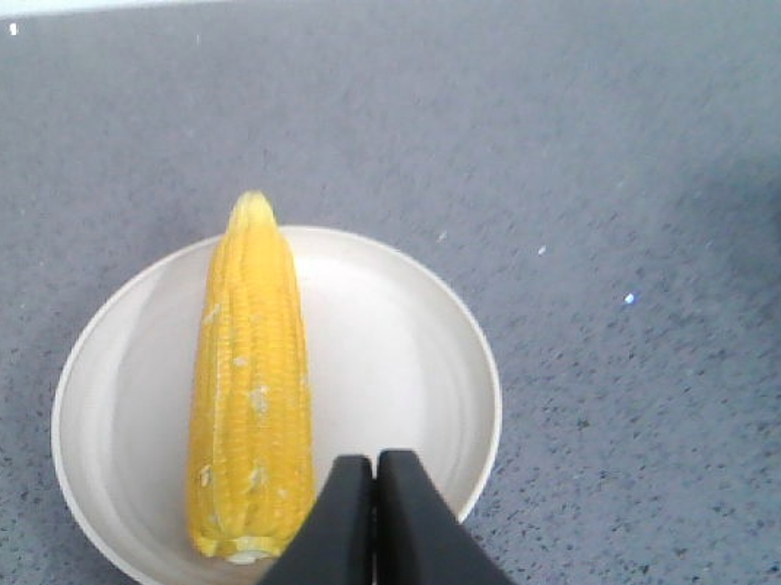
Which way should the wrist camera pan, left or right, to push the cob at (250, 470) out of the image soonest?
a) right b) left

a

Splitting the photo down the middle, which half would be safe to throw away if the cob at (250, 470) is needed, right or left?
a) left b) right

b

